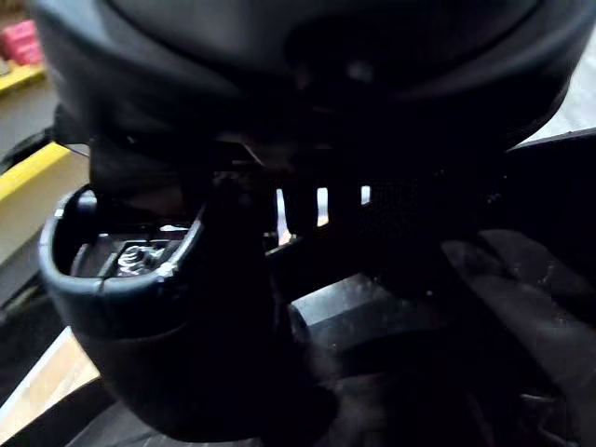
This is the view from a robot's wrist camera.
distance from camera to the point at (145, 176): 61 mm
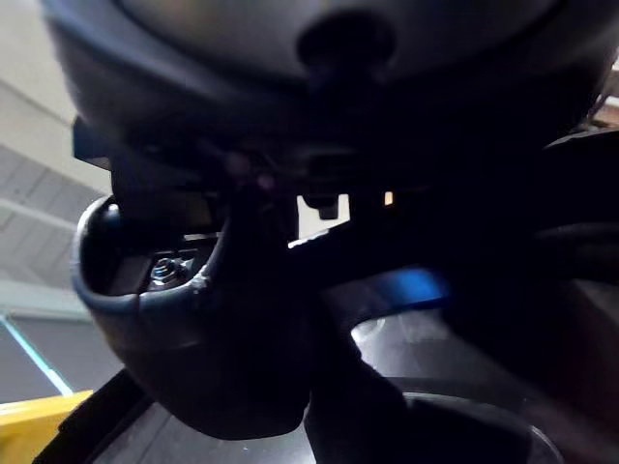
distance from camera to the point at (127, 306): 60 mm
